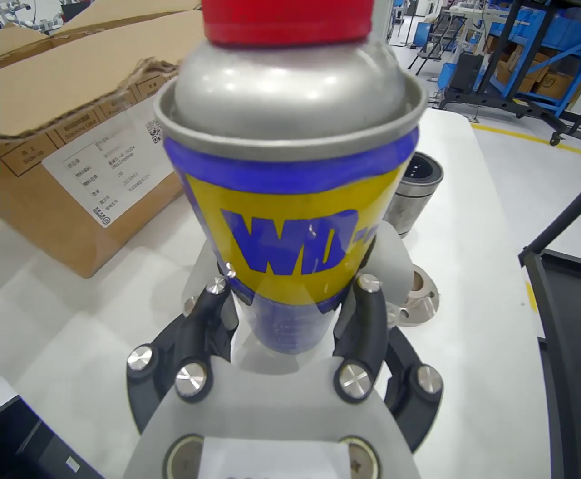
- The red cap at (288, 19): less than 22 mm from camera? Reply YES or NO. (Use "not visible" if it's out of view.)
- NO
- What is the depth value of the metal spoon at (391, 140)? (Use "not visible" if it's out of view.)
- not visible
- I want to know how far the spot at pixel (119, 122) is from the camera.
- 178 mm
